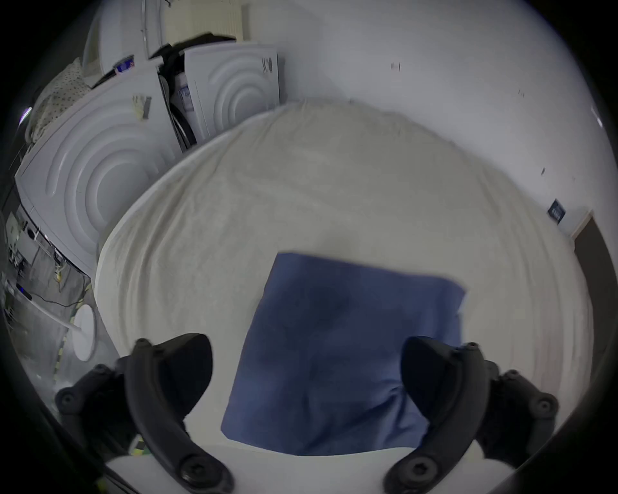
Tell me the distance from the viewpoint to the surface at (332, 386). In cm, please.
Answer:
14.5 centimeters
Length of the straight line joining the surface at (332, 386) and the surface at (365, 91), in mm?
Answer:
1120 millimeters
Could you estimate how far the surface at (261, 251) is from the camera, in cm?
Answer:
22.7 centimeters
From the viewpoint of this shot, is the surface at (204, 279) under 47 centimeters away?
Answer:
yes
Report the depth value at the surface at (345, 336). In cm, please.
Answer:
17.4 centimeters
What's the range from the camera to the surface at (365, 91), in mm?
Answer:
688 millimeters
